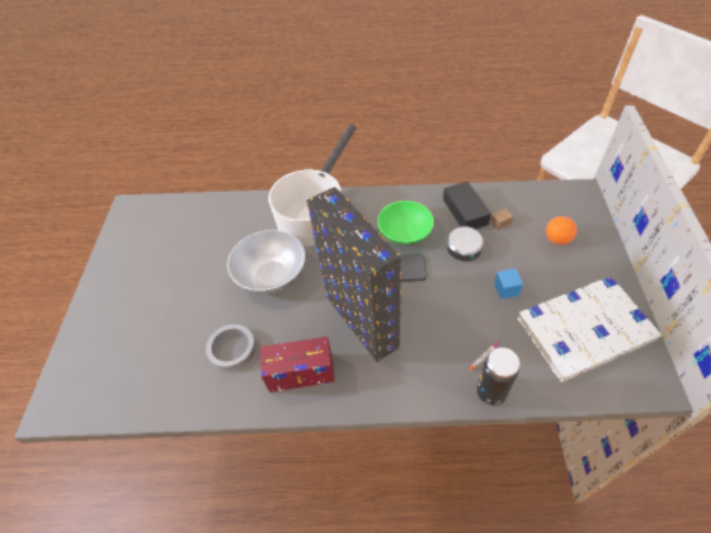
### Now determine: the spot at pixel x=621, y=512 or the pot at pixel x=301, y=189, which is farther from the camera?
The spot at pixel x=621, y=512

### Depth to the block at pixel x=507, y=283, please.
Roughly 1.03 m

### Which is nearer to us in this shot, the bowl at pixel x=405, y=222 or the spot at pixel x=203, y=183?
The bowl at pixel x=405, y=222

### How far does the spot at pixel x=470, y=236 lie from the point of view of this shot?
Roughly 1.13 m

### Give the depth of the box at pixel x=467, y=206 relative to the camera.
Roughly 1.18 m

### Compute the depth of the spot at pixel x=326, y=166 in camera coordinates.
Roughly 1.21 m

